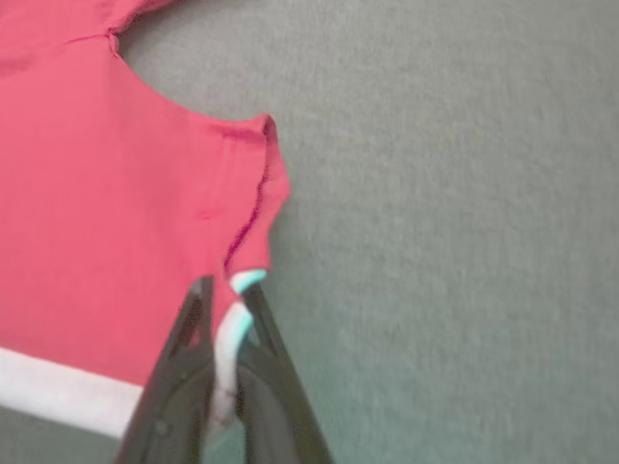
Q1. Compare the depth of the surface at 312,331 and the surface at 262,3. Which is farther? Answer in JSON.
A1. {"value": "surface at 262,3"}

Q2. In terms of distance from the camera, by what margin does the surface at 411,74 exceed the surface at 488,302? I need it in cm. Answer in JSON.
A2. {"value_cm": 5.6}

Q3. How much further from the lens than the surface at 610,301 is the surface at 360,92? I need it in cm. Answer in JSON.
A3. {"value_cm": 3.6}

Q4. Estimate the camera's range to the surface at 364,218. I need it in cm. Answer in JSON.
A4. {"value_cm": 21.4}

